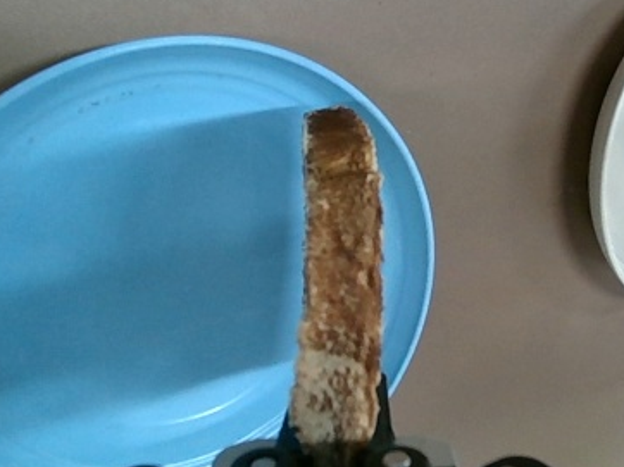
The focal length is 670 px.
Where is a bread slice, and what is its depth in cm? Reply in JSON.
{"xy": [333, 404], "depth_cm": 12.4}
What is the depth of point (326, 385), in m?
0.126
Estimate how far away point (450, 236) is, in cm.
32.4
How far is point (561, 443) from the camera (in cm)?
41.2
